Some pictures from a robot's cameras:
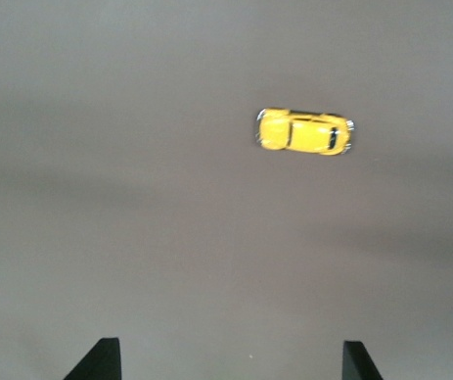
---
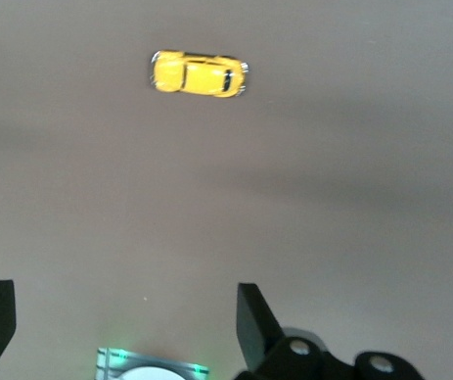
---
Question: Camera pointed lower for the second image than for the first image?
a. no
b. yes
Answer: b

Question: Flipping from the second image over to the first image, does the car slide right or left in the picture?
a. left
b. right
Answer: b

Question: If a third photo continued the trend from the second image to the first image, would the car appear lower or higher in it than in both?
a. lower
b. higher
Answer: a

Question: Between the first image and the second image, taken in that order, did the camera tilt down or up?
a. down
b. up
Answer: a

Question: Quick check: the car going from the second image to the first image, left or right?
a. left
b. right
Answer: b

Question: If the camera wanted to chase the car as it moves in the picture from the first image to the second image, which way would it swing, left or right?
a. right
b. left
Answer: b

